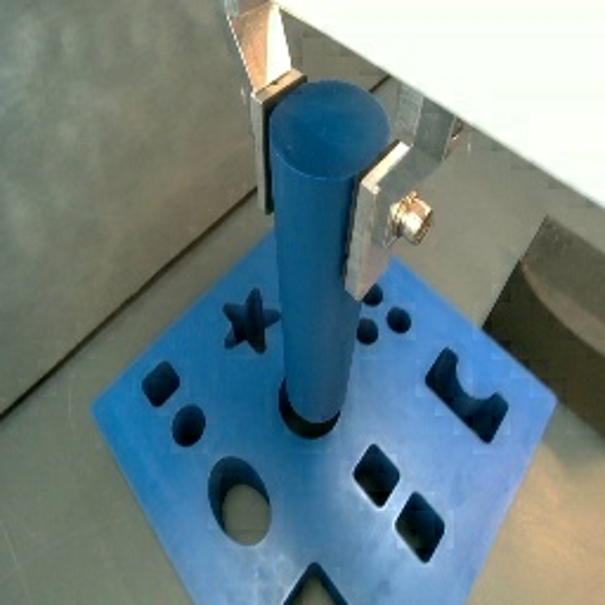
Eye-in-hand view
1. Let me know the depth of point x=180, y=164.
Close to 14.2 inches.
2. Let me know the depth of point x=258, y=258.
Close to 11.9 inches.
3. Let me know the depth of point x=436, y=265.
Close to 14.2 inches.
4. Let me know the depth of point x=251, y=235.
Close to 15.0 inches.
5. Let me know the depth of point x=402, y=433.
Close to 9.3 inches.
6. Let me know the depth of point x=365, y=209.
Close to 4.5 inches.
